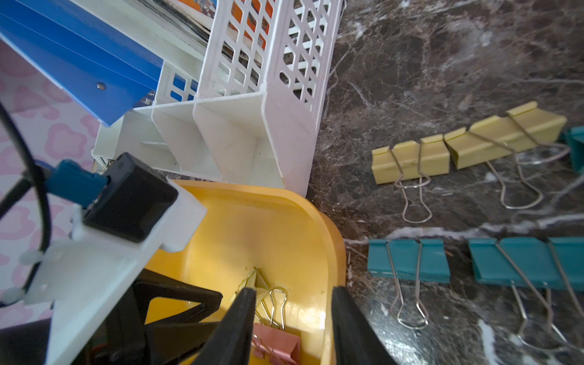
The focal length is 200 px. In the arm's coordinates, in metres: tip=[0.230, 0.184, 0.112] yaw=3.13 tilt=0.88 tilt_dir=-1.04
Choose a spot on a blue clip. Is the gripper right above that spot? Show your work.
Blue clip: at (435, 271)
Spot straight below the gripper: (352, 272)
Offset right in the picture ~ 0.060 m
Offset up in the picture ~ 0.008 m
Picture right, in the arm's axes = (cos(yaw), sin(yaw)) = (cos(3.13), sin(3.13)) = (-1.000, 0.012)
Picture up, in the arm's axes = (-sin(yaw), cos(yaw)) = (-0.012, -1.000)
Move = offset right * picture right + offset up * picture up = 0.060 * (-1.000, 0.012) + 0.008 * (-0.012, -1.000) = (-0.060, -0.007) m
Goal = tip + move = (0.230, 0.184) + (-0.060, -0.007) = (0.170, 0.177) m
Length of the move = sqrt((-0.060)**2 + (-0.007)**2) = 0.060 m
Lined up (within 0.02 m)? 0.060 >= 0.02, so no
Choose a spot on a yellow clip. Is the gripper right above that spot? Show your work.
Yellow clip: at (471, 150)
Spot straight below the gripper: (352, 272)
Offset right in the picture ~ 0.090 m
Offset up in the picture ~ 0.080 m
Picture right, in the arm's axes = (cos(yaw), sin(yaw)) = (cos(3.13), sin(3.13)) = (-1.000, 0.012)
Picture up, in the arm's axes = (-sin(yaw), cos(yaw)) = (-0.012, -1.000)
Move = offset right * picture right + offset up * picture up = 0.090 * (-1.000, 0.012) + 0.080 * (-0.012, -1.000) = (-0.091, -0.079) m
Goal = tip + move = (0.230, 0.184) + (-0.091, -0.079) = (0.139, 0.105) m
Length of the move = sqrt((-0.091)**2 + (-0.079)**2) = 0.121 m
Lined up (within 0.02 m)? 0.121 >= 0.02, so no
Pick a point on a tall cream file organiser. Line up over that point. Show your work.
Tall cream file organiser: at (238, 133)
Spot straight below the gripper: (352, 272)
Offset right in the picture ~ -0.106 m
Offset up in the picture ~ 0.134 m
Picture right, in the arm's axes = (cos(yaw), sin(yaw)) = (cos(3.13), sin(3.13)) = (-1.000, 0.012)
Picture up, in the arm's axes = (-sin(yaw), cos(yaw)) = (-0.012, -1.000)
Move = offset right * picture right + offset up * picture up = -0.106 * (-1.000, 0.012) + 0.134 * (-0.012, -1.000) = (0.104, -0.135) m
Goal = tip + move = (0.230, 0.184) + (0.104, -0.135) = (0.334, 0.049) m
Length of the move = sqrt(0.104**2 + (-0.135)**2) = 0.170 m
Lined up to begin with (within 0.02 m)? 0.170 >= 0.02, so no
